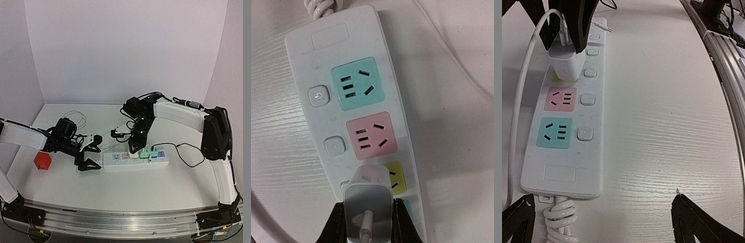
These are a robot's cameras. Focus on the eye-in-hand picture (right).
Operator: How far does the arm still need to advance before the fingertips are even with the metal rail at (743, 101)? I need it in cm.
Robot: about 16.0 centimetres
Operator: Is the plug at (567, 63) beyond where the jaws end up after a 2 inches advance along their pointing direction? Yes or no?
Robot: yes
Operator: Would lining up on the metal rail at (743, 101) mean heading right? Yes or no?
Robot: yes
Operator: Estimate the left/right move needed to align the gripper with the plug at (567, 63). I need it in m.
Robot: left 0.035 metres
